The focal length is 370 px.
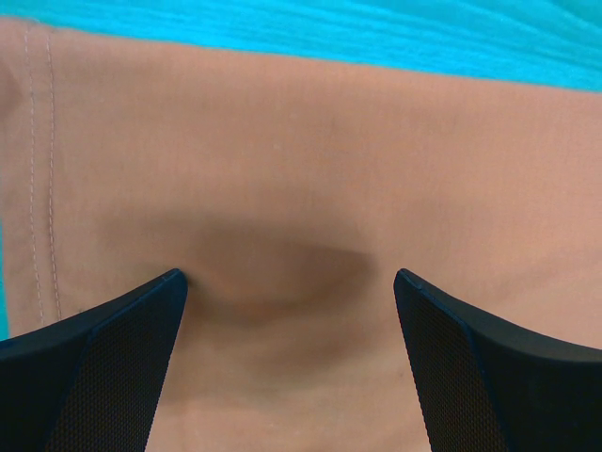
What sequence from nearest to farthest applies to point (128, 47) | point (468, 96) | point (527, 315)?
point (128, 47) < point (468, 96) < point (527, 315)

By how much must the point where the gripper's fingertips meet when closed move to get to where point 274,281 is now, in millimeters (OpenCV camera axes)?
(-6, 3, 10)

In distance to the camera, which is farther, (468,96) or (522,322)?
(522,322)

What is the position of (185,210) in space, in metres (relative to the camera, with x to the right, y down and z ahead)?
(-0.048, -0.008, 0.150)

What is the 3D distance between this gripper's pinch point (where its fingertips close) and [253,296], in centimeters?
2.1

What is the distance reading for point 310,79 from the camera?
148 mm

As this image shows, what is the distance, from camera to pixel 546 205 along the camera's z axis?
0.563 feet

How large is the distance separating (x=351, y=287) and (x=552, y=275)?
4.00 inches

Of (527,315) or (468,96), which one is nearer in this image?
(468,96)

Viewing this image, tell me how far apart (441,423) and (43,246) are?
155 mm

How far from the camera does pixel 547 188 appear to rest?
0.170m

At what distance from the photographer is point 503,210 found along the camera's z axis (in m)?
0.169

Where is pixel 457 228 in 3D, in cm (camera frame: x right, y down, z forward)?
(7.0, -0.1, 16.7)

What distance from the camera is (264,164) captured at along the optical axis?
151mm

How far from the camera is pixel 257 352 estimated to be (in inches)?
6.45

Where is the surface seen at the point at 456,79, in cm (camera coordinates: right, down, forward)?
(6.5, -6.4, 15.6)

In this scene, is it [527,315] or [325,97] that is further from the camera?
[527,315]

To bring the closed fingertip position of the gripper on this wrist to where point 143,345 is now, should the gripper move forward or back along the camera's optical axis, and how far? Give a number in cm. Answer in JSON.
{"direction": "back", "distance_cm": 3.9}

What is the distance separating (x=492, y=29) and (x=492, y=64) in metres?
0.014

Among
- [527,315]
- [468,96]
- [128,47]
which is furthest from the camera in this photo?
[527,315]

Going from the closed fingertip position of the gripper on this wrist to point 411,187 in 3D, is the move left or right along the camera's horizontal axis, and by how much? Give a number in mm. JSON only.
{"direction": "right", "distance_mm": 54}

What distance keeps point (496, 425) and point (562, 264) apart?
141 millimetres

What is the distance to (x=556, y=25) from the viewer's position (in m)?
0.158

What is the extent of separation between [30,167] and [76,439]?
0.351 ft

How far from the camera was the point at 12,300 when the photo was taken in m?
0.146

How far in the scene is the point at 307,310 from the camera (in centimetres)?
16.4

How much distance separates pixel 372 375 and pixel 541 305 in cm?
9.1
